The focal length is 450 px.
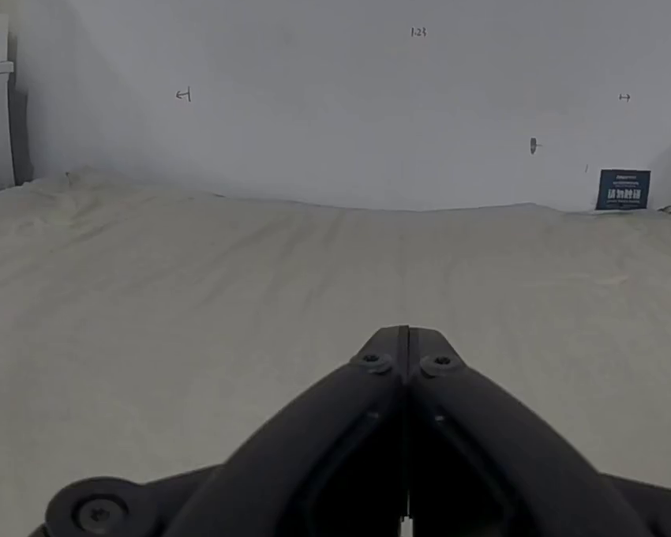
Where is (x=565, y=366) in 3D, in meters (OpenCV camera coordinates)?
(0.287, 0.143, 0.531)

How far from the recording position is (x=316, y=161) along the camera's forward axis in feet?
3.85

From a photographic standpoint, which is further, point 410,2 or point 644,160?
point 644,160

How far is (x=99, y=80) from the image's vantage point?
1162 millimetres

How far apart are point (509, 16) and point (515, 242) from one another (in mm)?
593

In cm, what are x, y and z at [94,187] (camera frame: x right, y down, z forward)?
(-64.8, -17.3, 109.0)

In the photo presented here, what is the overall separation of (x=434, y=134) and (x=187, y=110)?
0.69 meters

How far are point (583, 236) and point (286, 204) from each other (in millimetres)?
726

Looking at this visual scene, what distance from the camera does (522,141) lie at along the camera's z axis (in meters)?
1.08

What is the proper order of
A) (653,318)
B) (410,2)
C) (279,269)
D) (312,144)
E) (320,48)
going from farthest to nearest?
(312,144) → (320,48) → (410,2) → (279,269) → (653,318)

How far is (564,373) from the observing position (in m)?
0.52

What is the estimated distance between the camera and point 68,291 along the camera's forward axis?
0.66m

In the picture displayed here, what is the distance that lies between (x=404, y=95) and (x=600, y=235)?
0.60 metres

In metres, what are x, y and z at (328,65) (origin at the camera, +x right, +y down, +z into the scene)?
(-0.027, -0.512, 1.063)

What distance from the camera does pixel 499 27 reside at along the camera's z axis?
37.87 inches

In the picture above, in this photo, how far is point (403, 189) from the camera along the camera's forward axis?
1.18 m

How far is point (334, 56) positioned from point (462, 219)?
530 millimetres

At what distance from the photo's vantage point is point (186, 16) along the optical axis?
1.05m

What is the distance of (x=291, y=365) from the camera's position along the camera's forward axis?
0.56 meters

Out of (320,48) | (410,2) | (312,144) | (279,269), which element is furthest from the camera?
(312,144)

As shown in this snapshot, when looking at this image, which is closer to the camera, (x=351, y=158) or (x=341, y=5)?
(x=341, y=5)

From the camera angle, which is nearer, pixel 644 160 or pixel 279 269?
pixel 279 269

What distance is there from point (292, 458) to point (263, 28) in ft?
3.87
